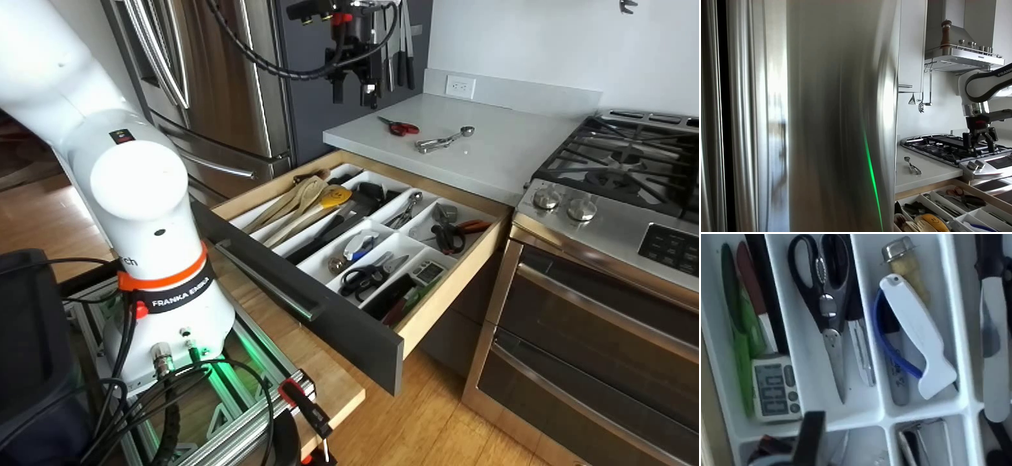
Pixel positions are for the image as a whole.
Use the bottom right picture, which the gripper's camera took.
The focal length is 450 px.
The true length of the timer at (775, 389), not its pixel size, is 84 mm.
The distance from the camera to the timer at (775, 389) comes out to 545 mm.
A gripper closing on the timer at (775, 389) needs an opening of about 56 mm.
